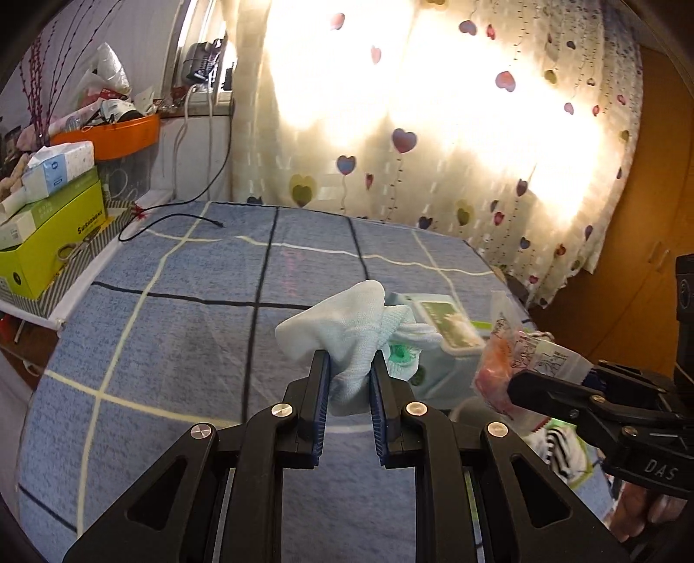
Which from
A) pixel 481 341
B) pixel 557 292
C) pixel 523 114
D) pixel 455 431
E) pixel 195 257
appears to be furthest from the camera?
pixel 557 292

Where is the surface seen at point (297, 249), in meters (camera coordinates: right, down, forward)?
(-0.082, -0.072, 0.451)

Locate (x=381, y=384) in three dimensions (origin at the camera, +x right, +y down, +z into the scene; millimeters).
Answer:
(13, 34, 91)

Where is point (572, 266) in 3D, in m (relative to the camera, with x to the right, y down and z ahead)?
(0.888, -0.096, 0.757)

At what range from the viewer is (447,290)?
0.463 meters

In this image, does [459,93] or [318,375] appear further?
[459,93]

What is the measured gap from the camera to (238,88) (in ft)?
1.249

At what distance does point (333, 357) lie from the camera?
0.359 ft

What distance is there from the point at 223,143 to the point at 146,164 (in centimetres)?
22.1

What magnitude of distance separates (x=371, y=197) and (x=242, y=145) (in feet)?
1.144

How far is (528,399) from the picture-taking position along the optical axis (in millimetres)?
100

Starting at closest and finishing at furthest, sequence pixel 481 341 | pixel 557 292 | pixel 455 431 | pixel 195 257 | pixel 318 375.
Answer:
pixel 455 431
pixel 318 375
pixel 481 341
pixel 195 257
pixel 557 292

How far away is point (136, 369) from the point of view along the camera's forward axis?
21.0 cm

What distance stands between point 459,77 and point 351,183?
414mm

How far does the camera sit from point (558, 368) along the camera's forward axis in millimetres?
97

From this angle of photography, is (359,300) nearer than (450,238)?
Yes

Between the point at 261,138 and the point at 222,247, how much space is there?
0.896 feet

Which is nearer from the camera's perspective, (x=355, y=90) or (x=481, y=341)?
(x=481, y=341)

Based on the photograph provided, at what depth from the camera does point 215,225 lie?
1.488ft

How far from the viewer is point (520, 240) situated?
849mm

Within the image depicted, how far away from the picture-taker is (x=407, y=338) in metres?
0.123

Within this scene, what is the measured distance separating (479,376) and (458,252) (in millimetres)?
536

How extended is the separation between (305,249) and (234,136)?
11.56 inches
